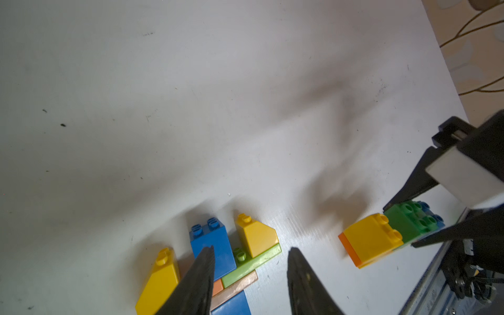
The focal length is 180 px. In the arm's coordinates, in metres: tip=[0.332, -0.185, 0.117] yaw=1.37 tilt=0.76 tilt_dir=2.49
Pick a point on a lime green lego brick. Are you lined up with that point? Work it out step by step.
Lime green lego brick: at (408, 219)
Where the gripper would land if lowered vertically: (222, 232)
Offset right in the picture ≈ 0.195 m
Offset up in the picture ≈ 0.006 m
Picture right, in the arm's axes = (cos(yaw), sin(yaw)) = (cos(1.37), sin(1.37)) = (0.199, 0.980)
Picture up, in the arm's axes = (-sin(yaw), cos(yaw)) = (-0.980, 0.199)
Move = offset right × picture right + offset up × picture up = 0.195 × (0.199, 0.980) + 0.006 × (-0.980, 0.199) = (0.033, 0.192) m
Target = tip + move = (0.332, -0.185) + (0.033, 0.192) = (0.365, 0.007) m
Length of the move = √(0.033² + 0.192²) = 0.195 m
Lined up (within 0.02 m)? 0.195 ≥ 0.02, so no
